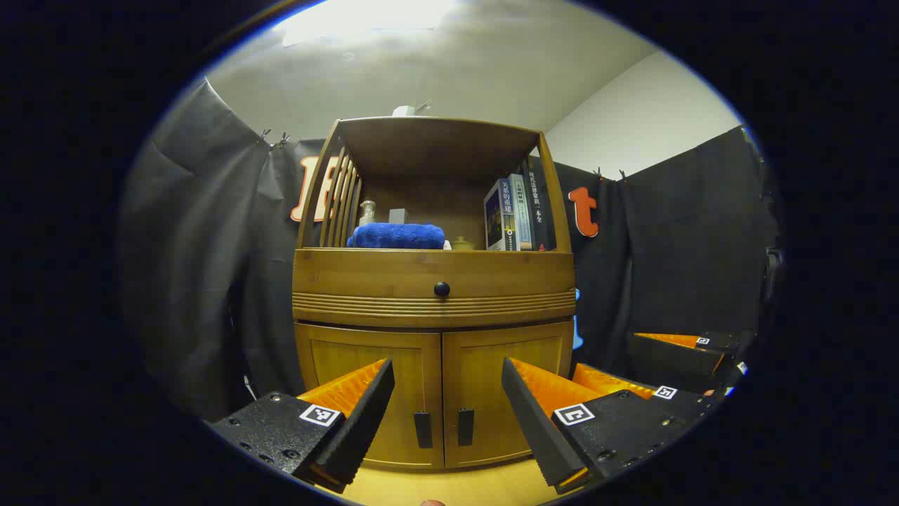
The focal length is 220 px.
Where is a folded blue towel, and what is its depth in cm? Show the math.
Location: (397, 235)
Edges: (352, 234), (445, 237)
Apparent size = sqrt((445 - 352)^2 + (237 - 234)^2) = 93 px
Physical size ≈ 18.0 cm
Distance = focal length * physical size / apparent size = 220 * 18.0 / 93 = 42.6 cm
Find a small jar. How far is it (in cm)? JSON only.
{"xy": [367, 211], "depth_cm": 62.2}
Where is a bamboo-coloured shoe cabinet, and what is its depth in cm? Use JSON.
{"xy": [434, 294], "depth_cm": 36.3}
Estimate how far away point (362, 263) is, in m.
0.355
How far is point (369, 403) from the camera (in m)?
0.088
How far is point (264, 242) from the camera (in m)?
0.623
